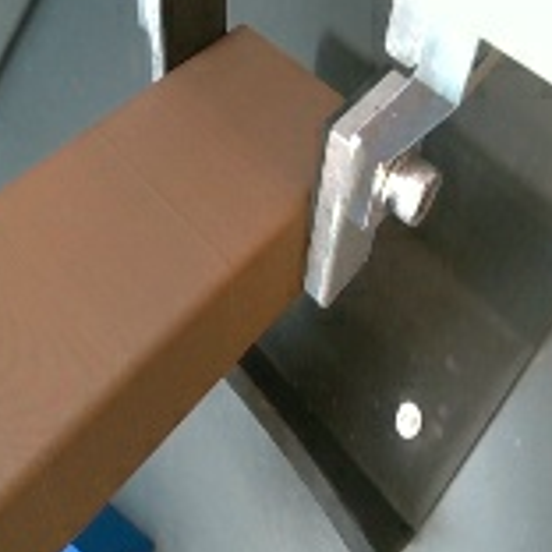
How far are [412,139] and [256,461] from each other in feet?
0.55

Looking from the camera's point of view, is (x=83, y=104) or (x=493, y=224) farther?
(x=83, y=104)

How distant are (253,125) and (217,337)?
43 mm

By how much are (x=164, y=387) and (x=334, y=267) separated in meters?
0.04

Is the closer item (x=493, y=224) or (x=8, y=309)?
(x=8, y=309)

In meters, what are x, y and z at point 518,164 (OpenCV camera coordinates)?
(0.099, -0.034, 0.238)

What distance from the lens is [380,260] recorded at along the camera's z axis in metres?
0.24

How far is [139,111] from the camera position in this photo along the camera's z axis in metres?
0.14

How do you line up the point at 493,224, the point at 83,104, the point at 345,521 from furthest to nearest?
the point at 83,104, the point at 493,224, the point at 345,521

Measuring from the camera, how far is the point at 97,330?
0.10 m

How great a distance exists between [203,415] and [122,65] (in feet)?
0.54

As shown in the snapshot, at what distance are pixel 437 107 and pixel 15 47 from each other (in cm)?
32.9

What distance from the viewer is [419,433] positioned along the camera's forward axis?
22.9 centimetres

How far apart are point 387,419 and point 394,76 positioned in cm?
14.1

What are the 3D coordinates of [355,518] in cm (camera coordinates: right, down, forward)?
(2.5, 5.8, 17.6)

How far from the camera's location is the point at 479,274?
0.23 meters

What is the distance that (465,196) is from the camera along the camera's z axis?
21.6 centimetres

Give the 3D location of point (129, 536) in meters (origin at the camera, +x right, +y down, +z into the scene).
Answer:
(-0.072, 0.096, 0.263)

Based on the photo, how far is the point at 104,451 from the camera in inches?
4.02

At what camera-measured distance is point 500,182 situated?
0.670 feet

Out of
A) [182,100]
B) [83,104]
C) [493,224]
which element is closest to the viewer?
[182,100]

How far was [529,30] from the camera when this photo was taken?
2.76 inches

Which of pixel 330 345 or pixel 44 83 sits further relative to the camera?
pixel 44 83
